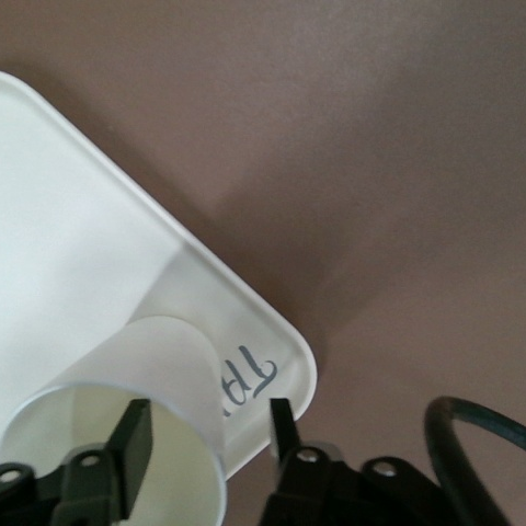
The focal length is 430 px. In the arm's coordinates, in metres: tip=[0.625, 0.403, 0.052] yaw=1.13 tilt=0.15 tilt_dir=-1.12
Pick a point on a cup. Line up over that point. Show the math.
Cup: pixel (137, 374)
Where the gripper would land: (217, 385)
Gap right in the picture ~ -0.021 m
Gap up in the picture ~ 0.028 m
Picture right, in the arm's axes = (cos(yaw), sin(yaw)) = (cos(1.13), sin(1.13)) = (0.427, 0.904)
Picture up, in the arm's axes = (-sin(yaw), cos(yaw)) = (-0.904, 0.427)
Move = gap right * picture right + gap up * picture up = -0.021 * (0.427, 0.904) + 0.028 * (-0.904, 0.427) = (-0.034, -0.007) m
New position = tip + move = (0.625, 0.403) + (-0.034, -0.007) = (0.591, 0.396) m
Length of the move = sqrt((-0.034)**2 + (-0.007)**2) = 0.035 m
Lined up before moving (within 0.02 m)? 0.035 >= 0.02, so no
